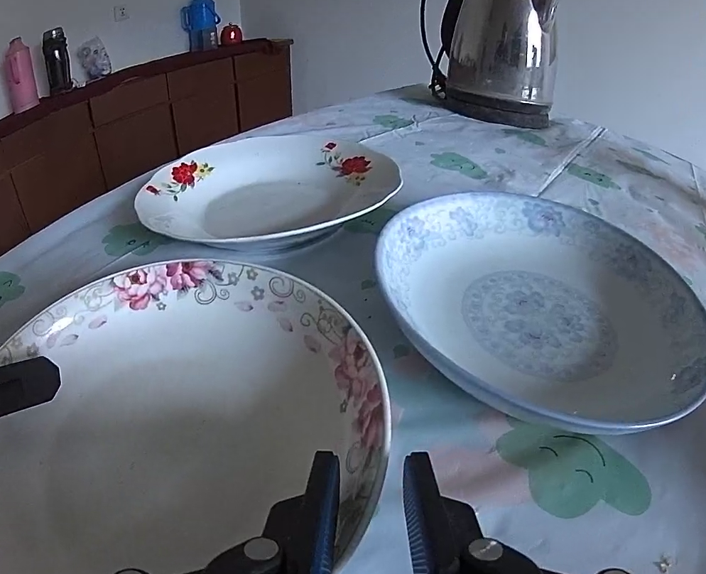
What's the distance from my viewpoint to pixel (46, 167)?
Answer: Roughly 1391 millimeters.
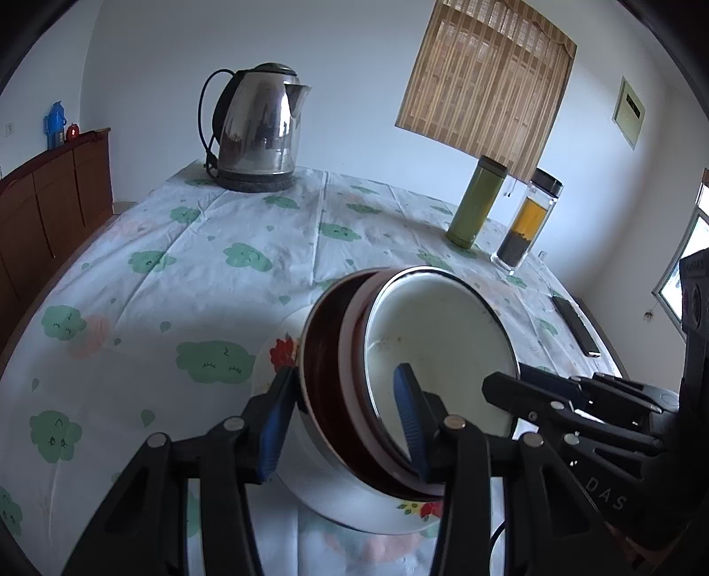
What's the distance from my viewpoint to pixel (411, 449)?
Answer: Roughly 80 millimeters.
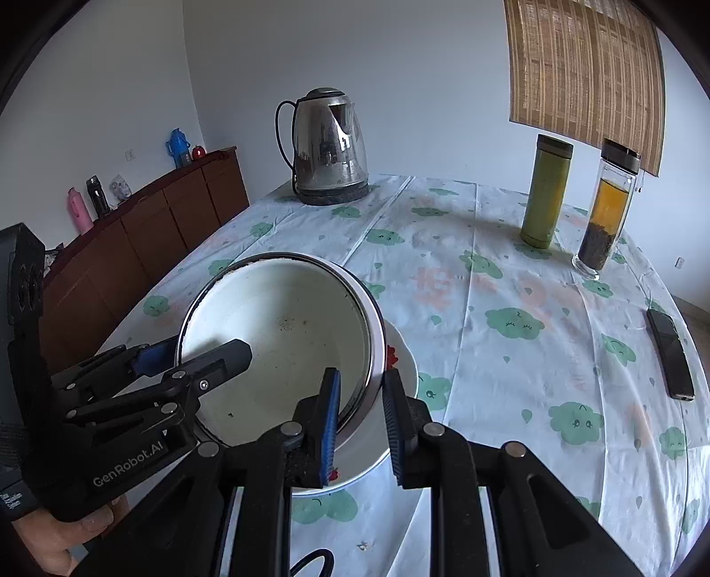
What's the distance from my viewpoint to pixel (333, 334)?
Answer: Roughly 154 millimeters.
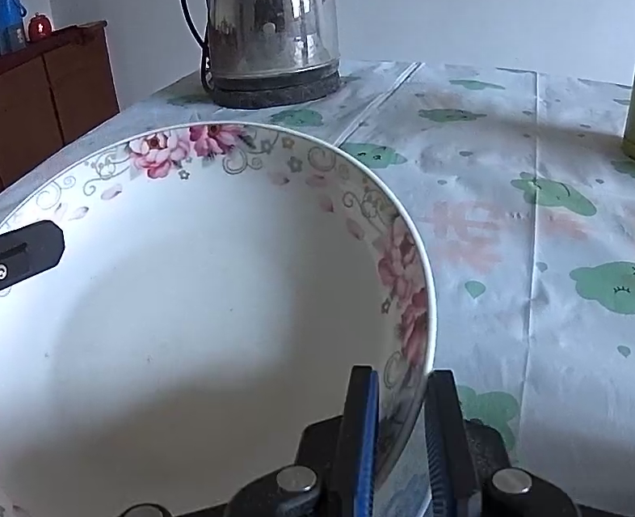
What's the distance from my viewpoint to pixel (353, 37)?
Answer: Roughly 1729 millimeters.
